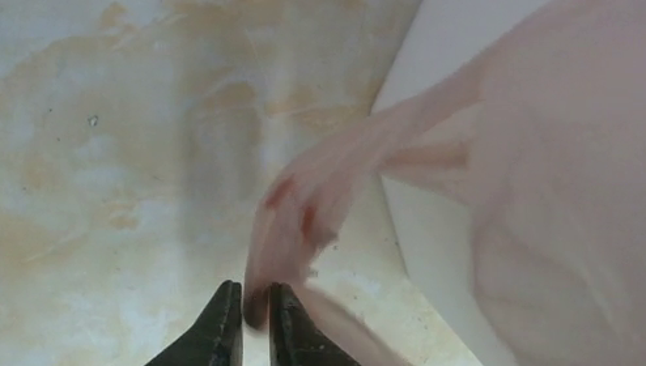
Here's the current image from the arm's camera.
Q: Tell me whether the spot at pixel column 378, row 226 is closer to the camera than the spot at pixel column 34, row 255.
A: Nope.
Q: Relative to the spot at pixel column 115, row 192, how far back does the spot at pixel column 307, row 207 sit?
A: 25 mm.
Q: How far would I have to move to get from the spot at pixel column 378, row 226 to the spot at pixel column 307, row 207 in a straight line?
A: 28 mm.
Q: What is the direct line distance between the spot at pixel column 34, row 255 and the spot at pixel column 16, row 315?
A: 20 mm.
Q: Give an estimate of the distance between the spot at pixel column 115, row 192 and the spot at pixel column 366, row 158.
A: 74 mm.
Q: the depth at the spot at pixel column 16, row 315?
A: 148 mm.
